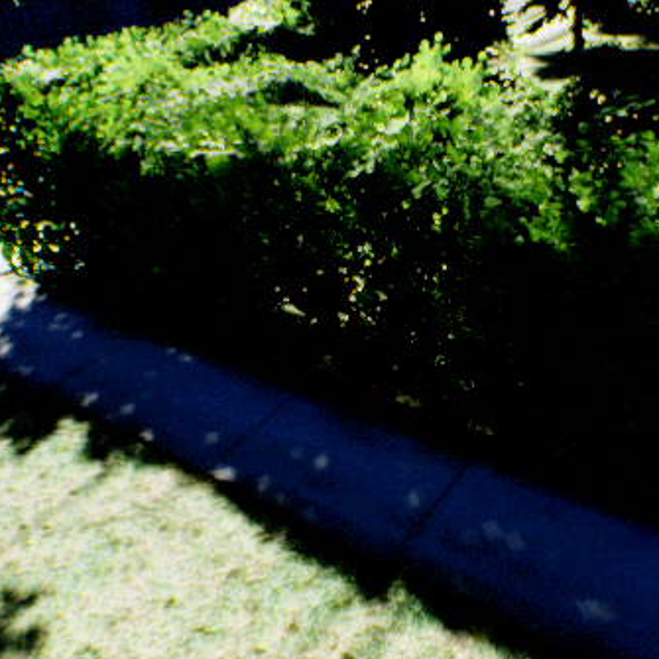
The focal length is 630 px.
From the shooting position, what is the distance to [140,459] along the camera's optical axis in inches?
211

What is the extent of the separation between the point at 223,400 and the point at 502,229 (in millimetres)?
3244

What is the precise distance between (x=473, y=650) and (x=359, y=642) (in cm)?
66

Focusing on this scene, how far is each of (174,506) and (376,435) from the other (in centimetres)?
159

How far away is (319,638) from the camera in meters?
3.67

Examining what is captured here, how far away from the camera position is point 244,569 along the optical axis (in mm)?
4211

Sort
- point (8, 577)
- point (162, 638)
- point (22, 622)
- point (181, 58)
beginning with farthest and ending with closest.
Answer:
point (181, 58)
point (8, 577)
point (22, 622)
point (162, 638)

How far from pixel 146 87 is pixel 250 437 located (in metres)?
3.69

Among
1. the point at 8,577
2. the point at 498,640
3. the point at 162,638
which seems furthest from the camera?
the point at 8,577

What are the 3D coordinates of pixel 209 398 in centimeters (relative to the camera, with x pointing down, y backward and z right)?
(63, -593, -102)

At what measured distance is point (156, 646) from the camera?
152 inches

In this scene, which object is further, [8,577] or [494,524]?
[8,577]

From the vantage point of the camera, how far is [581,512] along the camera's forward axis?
4.02 m

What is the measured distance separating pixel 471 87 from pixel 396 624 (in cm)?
368

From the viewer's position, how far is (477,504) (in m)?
4.27

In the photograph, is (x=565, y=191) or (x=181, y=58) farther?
(x=181, y=58)

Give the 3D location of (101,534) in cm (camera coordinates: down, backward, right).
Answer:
(146, -474, -156)

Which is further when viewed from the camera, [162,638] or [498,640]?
[162,638]

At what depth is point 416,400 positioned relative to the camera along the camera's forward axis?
18.1 ft

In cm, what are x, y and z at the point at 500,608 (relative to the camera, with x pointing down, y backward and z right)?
(167, -357, 103)

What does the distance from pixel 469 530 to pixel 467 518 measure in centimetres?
10

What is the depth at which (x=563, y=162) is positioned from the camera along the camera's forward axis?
3.54 metres

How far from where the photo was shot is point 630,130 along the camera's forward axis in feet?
12.9
